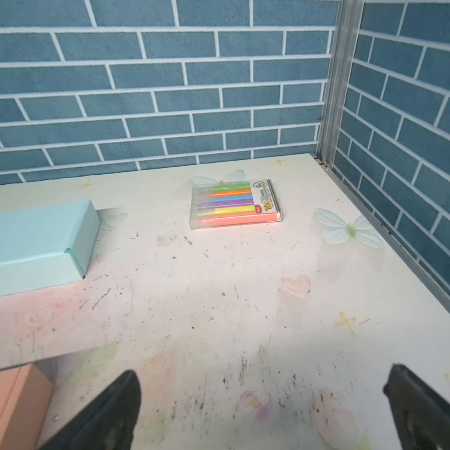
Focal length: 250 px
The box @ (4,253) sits 35.0 cm from the gripper's fingertips.
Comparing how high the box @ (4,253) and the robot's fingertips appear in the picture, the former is higher.
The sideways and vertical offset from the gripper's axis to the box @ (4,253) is 28.7 cm to the left and 6.0 cm down.
